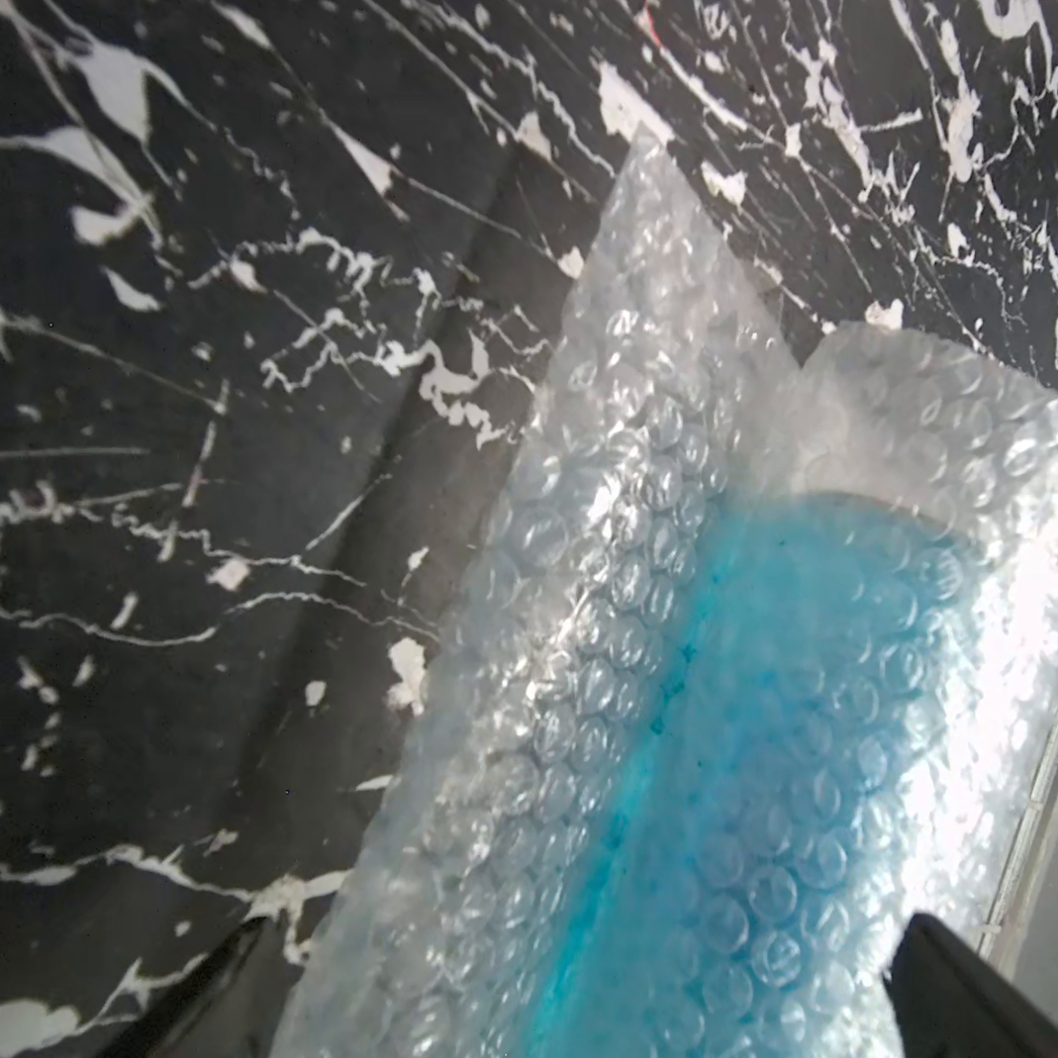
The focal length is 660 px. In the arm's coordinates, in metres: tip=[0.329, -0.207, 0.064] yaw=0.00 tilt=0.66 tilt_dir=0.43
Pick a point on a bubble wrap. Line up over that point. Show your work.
Bubble wrap: at (714, 537)
Spot straight below the gripper: (483, 828)
Gap right in the picture ≈ 0.058 m
Gap up in the picture ≈ 0.047 m
Picture right, in the arm's axes = (cos(yaw), sin(yaw)) = (cos(0.00), sin(0.00)) = (1.000, 0.000)
Picture up, in the arm's axes = (-sin(yaw), cos(yaw)) = (0.000, 1.000)
Move = gap right × picture right + gap up × picture up = 0.058 × (1.000, 0.000) + 0.047 × (0.000, 1.000) = (0.058, 0.047) m
Goal = tip + move = (0.329, -0.207) + (0.058, 0.047) = (0.387, -0.160) m
Distance to move = √(0.058² + 0.047²) = 0.075 m
Lined up to begin with (within 0.02 m)? 0.075 ≥ 0.02, so no
